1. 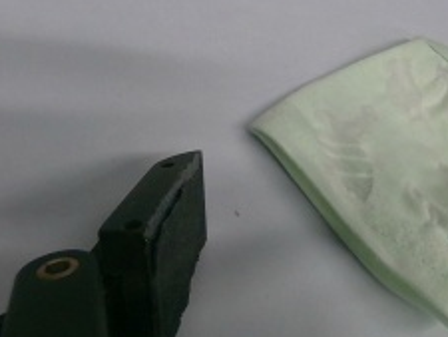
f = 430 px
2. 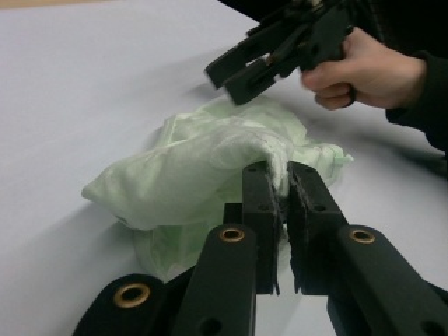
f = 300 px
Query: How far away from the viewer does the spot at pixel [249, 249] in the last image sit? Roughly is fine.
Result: 3 inches.
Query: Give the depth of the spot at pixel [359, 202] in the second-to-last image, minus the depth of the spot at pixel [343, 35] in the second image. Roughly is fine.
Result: -5 inches.
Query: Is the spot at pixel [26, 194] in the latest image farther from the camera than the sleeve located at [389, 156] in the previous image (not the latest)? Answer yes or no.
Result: Yes.
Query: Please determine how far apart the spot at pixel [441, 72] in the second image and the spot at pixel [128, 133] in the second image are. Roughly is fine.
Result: 12 inches.
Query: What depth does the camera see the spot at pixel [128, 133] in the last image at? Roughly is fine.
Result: 10 inches.
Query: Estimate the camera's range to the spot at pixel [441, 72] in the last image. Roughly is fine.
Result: 11 inches.
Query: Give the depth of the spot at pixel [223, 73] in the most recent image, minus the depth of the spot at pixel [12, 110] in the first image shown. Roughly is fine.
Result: 8 inches.
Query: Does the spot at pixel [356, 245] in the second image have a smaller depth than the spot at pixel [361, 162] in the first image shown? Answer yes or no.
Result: Yes.
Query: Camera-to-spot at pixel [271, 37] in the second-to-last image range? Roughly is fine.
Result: 6 inches.
